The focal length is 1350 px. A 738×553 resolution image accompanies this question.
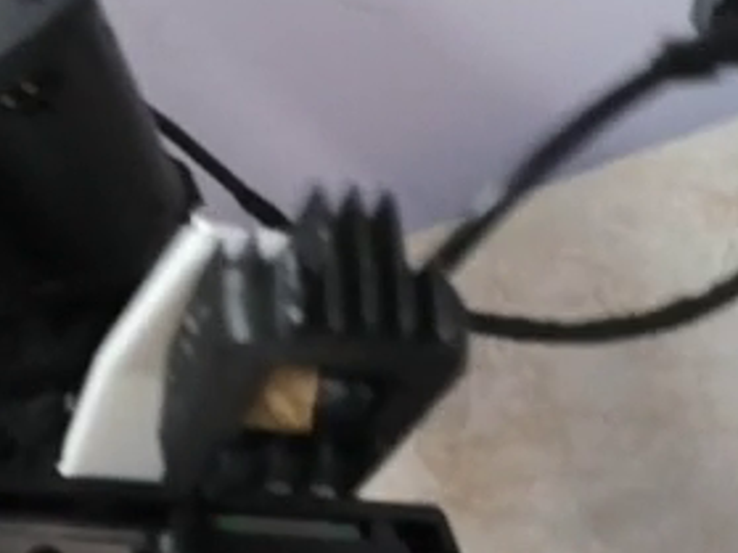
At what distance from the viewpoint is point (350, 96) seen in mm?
790

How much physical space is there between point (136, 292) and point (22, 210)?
34 mm

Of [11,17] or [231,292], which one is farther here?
[11,17]

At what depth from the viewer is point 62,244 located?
0.27 metres

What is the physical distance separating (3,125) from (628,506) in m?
0.36

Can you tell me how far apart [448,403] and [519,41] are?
0.805ft

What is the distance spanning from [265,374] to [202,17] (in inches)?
23.75

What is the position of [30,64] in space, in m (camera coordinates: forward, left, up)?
(0.249, 0.064, 0.041)

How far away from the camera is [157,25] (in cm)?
76.0

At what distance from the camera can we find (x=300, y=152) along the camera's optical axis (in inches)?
31.60

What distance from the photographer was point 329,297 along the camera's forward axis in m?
0.17

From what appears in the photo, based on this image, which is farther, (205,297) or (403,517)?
(403,517)

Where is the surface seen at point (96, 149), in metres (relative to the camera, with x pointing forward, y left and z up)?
(0.266, 0.054, 0.026)

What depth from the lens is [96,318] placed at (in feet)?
0.93

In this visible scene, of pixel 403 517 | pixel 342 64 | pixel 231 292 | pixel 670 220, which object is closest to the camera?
pixel 231 292

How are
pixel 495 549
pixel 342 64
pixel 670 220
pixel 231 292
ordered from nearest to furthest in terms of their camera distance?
pixel 231 292
pixel 495 549
pixel 670 220
pixel 342 64

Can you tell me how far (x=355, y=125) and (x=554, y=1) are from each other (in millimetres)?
135

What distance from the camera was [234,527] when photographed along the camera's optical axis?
0.781 feet

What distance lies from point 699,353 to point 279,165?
30.2cm

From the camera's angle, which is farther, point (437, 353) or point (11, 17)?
point (11, 17)

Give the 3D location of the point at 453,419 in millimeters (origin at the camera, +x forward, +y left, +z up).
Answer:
(628, -40, -66)

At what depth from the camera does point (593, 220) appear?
730mm

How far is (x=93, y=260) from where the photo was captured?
27.3cm
